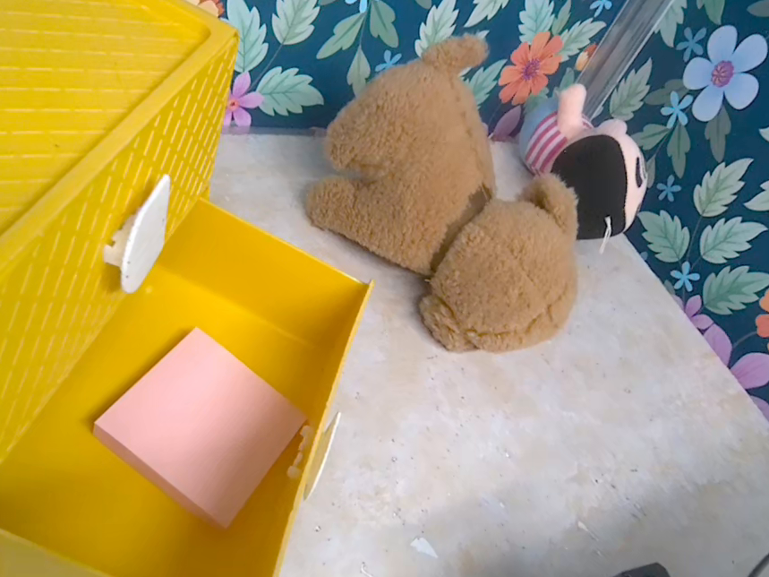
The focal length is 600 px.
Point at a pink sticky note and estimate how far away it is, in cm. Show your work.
Location: (200, 426)
Edges: (142, 378), (263, 476)
Size in the image = √((263 − 142)² + (476 − 378)²) = 156 px
True size ≈ 7.5 cm
Depth = focal length × true size / size in the image = 600 × 7.5 / 156 = 28.8 cm
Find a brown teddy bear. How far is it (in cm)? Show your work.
Location: (415, 206)
Edges: (369, 84), (523, 346)
Size in the image = √((523 − 369)² + (346 − 84)²) = 304 px
True size ≈ 22.6 cm
Depth = focal length × true size / size in the image = 600 × 22.6 / 304 = 44.6 cm
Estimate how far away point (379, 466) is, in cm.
43.4
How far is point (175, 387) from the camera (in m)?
0.302
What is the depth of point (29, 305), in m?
0.170
